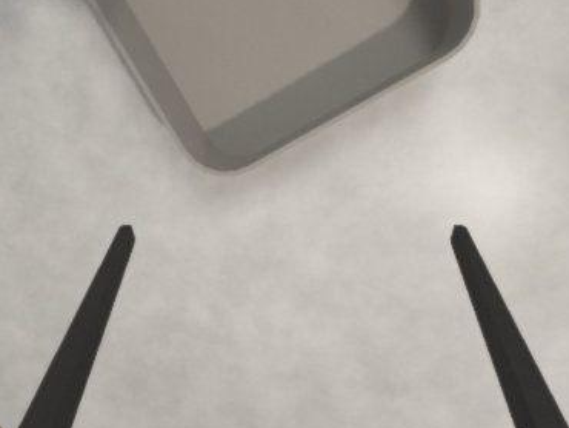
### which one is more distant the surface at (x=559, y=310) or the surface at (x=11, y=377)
the surface at (x=11, y=377)

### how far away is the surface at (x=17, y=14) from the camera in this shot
around 47.2 cm

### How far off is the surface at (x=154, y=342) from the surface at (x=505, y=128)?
around 45.2 cm

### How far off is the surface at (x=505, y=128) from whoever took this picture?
around 46.5 cm

